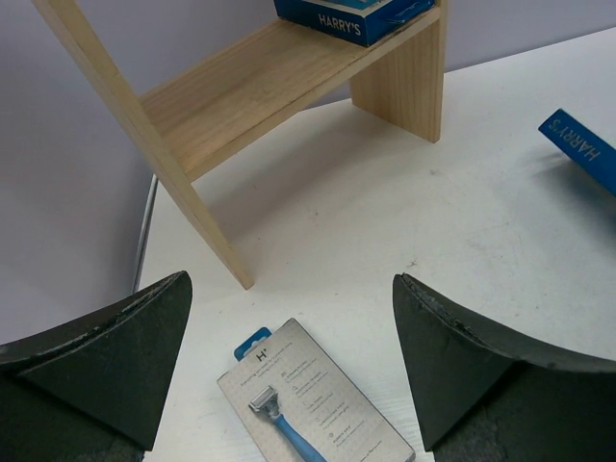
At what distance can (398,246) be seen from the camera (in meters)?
0.513

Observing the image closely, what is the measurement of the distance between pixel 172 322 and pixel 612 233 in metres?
0.531

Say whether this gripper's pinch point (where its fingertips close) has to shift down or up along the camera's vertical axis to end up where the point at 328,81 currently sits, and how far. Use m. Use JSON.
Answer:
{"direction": "up", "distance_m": 0.185}

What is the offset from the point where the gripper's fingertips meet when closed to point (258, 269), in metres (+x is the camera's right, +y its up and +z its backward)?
(-0.063, -0.032, -0.393)

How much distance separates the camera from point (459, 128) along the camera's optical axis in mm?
627

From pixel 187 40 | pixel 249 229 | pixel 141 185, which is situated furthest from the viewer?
pixel 141 185

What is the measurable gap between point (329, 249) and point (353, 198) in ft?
0.325

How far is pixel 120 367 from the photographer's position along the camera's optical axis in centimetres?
9.2

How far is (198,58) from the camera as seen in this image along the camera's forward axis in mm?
663

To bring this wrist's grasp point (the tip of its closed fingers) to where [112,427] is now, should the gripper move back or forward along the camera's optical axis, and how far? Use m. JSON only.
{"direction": "back", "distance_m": 0.061}

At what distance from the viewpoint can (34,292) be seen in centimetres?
42.7

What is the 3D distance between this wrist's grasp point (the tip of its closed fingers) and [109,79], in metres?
0.238

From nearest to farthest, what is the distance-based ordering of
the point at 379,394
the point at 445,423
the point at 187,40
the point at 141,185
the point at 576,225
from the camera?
the point at 445,423
the point at 379,394
the point at 576,225
the point at 187,40
the point at 141,185

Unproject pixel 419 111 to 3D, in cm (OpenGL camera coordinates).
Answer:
(18.0, 19.7, -59.9)

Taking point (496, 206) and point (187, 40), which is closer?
point (496, 206)

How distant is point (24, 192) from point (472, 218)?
56.6 cm

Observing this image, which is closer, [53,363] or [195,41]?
[53,363]

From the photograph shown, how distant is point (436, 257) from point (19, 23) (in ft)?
2.091

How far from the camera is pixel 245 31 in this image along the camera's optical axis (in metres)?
0.639

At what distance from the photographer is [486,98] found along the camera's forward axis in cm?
65.8

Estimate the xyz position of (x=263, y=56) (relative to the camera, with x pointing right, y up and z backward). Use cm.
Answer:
(-5.4, 22.7, -47.8)

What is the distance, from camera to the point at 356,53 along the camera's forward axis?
0.431 meters

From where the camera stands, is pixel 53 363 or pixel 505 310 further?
pixel 505 310

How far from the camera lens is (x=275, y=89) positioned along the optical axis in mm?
423

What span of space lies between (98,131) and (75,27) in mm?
432

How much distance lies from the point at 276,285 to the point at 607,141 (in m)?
0.520

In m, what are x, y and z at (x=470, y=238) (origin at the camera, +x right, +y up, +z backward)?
(0.216, -0.004, -0.496)
